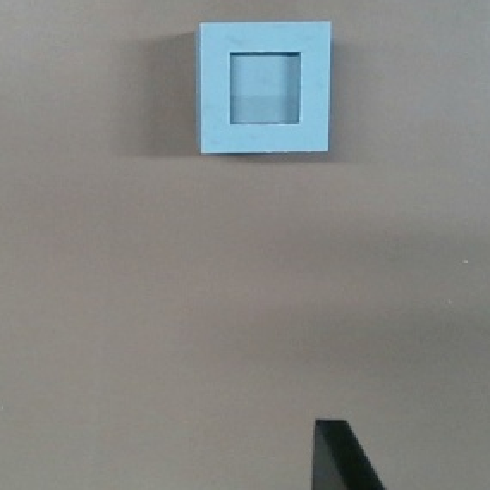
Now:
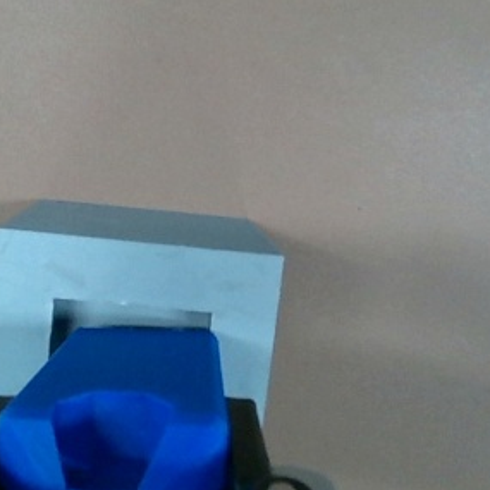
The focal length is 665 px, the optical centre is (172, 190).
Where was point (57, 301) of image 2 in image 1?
[231, 53]
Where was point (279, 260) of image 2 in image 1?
[328, 23]
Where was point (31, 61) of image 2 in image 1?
out of view
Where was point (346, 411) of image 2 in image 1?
[369, 129]
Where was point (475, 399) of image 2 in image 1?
[438, 116]
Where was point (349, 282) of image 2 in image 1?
[363, 58]
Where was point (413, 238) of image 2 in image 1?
[395, 30]
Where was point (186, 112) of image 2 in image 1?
out of view
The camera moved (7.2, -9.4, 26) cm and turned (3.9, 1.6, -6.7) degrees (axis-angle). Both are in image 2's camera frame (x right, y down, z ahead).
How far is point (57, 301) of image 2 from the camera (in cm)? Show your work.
Same point in image 1: (231, 53)
Lens distortion: small
Corrected for the turn = (231, 53) rotated by (-3.9, -1.6, 6.7) degrees = (225, 106)
Parallax in y = 106 - 301 = -195 px
Pixels from centre = 106 - 190 = -84 px
Depth = (focal length * move down - pixels from centre * move ahead) / parallax = (665 * (-9.4) - (-84) * 26) / (-195) = (-6251 - (-2184)) / (-195) = -4067 / (-195) = 20.9 cm
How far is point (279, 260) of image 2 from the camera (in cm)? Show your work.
Same point in image 1: (328, 23)
Lens distortion: small
Corrected for the turn = (328, 23) rotated by (-3.9, -1.6, 6.7) degrees = (322, 89)
Parallax in y = 89 - 260 = -171 px
Pixels from centre = 89 - 190 = -101 px
Depth = (focal length * move down - pixels from centre * move ahead) / parallax = (665 * (-9.4) - (-101) * 26) / (-171) = (-6251 - (-2626)) / (-171) = -3625 / (-171) = 21.2 cm
